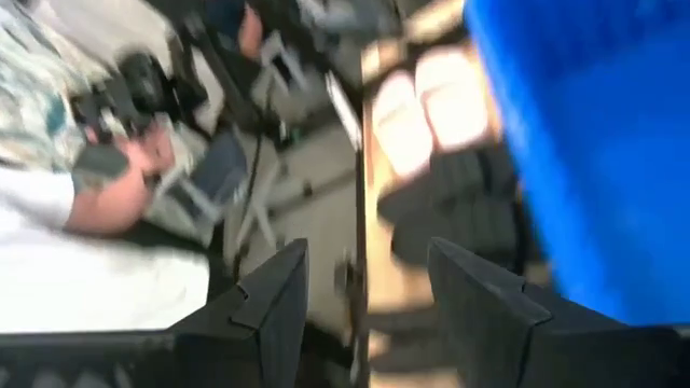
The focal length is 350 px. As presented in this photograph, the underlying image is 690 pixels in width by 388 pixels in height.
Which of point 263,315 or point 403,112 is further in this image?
point 403,112

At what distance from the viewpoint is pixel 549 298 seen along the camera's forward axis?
2.63 inches

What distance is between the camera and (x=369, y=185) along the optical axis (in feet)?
2.126

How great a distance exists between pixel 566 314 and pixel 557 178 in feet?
0.710

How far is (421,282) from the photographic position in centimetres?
47.9

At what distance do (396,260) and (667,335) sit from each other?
0.494m

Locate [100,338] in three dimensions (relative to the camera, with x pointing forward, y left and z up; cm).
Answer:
(3.7, 2.6, -1.6)

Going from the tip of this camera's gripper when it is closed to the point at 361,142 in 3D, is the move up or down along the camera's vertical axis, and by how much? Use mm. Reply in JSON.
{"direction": "up", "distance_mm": 116}

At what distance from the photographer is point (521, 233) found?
40.1 centimetres

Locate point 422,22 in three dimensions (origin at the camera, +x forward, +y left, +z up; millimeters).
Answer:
(732, -164, 353)

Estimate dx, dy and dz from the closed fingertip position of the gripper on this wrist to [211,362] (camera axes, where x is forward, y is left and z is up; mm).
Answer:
(-65, 27, -3)

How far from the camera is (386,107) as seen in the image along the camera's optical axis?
68.3 cm

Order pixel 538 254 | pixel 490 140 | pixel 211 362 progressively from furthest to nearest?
pixel 490 140, pixel 538 254, pixel 211 362

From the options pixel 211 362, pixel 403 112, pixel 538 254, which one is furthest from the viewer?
pixel 403 112

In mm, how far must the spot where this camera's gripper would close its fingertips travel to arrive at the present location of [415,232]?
412

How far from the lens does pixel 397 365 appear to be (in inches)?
15.25

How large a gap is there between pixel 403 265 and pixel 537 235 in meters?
0.184

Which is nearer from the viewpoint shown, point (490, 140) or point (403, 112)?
point (490, 140)

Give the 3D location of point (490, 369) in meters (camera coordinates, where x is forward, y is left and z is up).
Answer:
(0.072, -0.030, -0.037)

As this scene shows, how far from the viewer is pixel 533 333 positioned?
0.190 ft

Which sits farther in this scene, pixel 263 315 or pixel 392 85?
pixel 392 85

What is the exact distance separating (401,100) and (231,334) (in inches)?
25.50

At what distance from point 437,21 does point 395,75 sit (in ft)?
0.446

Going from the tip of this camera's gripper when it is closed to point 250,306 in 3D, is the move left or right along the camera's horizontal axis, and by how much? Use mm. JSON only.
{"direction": "left", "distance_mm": 28}

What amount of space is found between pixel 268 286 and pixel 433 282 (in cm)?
5.0

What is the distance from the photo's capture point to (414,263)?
0.490m

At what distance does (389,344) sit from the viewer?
16.05 inches
